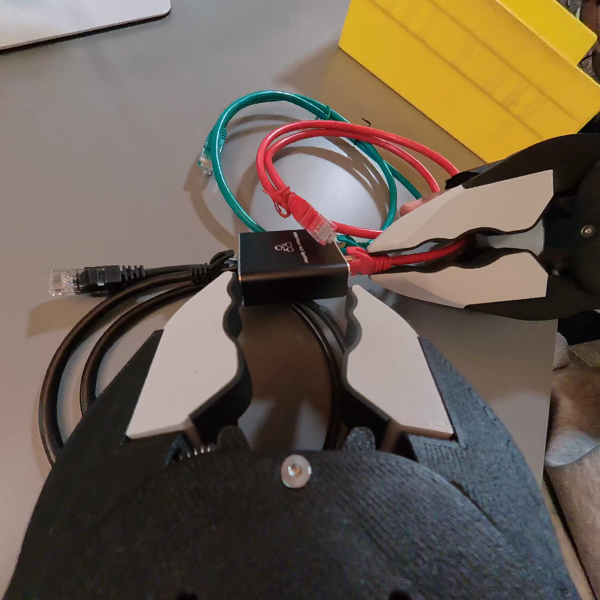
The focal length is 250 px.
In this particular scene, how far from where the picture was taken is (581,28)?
0.33 m

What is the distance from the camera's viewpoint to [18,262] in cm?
13.1

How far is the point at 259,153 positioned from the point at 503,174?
0.14 metres

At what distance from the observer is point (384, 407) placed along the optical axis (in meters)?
0.07

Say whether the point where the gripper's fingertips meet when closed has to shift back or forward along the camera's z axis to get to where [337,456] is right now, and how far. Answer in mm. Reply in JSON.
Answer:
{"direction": "back", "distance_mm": 92}

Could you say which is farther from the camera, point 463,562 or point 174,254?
point 174,254

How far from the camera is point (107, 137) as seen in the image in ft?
0.56

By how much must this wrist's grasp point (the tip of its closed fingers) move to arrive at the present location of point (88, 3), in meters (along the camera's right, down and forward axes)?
(-0.169, -0.230, 0.059)

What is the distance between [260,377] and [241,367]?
0.08m

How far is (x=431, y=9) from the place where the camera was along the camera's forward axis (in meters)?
0.25

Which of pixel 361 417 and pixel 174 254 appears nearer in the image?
pixel 361 417

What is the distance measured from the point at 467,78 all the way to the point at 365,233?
256 mm

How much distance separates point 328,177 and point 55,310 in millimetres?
215

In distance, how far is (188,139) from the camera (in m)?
0.19

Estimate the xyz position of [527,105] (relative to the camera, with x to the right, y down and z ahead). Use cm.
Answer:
(24.3, -20.7, 26.9)

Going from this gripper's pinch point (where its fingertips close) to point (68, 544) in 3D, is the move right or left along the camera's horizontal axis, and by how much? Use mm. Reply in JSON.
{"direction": "left", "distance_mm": 39}

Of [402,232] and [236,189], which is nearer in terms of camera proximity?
[402,232]

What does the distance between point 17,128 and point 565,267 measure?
328 mm

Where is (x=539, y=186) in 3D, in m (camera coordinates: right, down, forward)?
(0.119, -0.057, 0.126)

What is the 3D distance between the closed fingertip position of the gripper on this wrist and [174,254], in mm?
81

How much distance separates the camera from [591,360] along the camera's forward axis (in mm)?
346

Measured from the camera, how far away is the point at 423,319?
205 millimetres

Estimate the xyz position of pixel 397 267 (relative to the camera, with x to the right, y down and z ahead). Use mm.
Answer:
(57, -20, 149)

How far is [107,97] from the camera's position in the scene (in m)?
0.18

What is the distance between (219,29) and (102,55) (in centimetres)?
12.4

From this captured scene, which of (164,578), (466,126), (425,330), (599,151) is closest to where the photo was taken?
(164,578)

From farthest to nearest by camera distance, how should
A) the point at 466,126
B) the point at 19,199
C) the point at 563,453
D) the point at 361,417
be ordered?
the point at 466,126, the point at 563,453, the point at 19,199, the point at 361,417
